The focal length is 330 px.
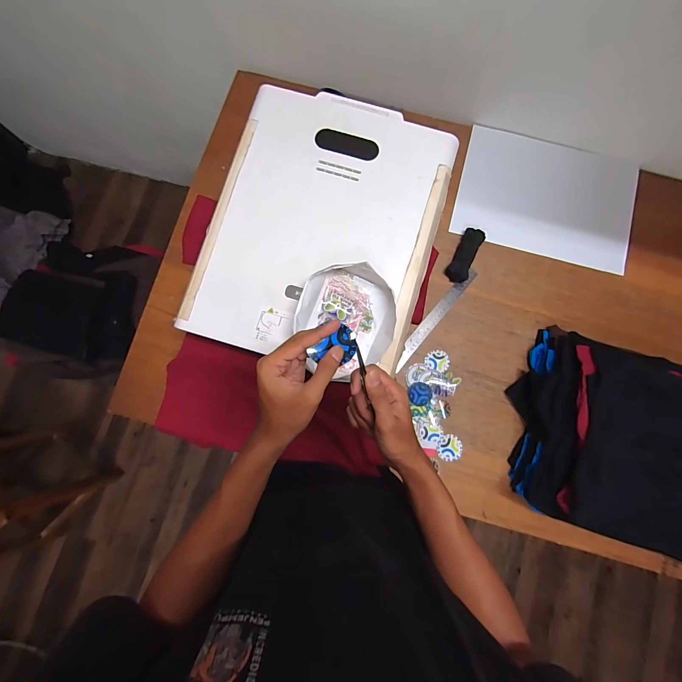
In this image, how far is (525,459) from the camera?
2.264 feet

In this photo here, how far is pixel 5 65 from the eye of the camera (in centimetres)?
128.2

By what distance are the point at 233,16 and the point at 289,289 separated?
4.740ft

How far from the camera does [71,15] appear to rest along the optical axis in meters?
1.163

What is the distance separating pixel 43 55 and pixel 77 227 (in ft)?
2.266

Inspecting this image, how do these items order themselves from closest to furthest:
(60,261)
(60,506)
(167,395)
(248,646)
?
1. (248,646)
2. (167,395)
3. (60,261)
4. (60,506)

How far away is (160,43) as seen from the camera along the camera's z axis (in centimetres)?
131.2

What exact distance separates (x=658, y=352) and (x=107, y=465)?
1.957m

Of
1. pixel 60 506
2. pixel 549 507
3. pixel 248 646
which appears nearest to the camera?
pixel 248 646

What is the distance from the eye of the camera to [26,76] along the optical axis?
4.345ft

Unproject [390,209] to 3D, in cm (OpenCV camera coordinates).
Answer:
(9.3, -24.4, 61.4)

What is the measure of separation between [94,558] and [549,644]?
1.950 meters

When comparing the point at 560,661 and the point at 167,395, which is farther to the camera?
the point at 560,661

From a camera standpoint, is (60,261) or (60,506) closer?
(60,261)

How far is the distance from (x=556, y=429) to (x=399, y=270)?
0.425 m

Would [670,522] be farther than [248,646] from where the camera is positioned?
Yes

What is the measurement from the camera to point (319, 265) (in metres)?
0.606

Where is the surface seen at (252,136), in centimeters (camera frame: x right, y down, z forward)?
(-16.8, -38.9, 62.8)

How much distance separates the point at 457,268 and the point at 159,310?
0.682m

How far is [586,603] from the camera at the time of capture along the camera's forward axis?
142.7 cm

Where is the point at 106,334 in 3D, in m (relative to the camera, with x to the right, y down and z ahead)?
(-0.672, -0.018, 0.949)

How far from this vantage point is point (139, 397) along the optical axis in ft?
2.434

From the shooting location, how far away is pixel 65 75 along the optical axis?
1319 mm
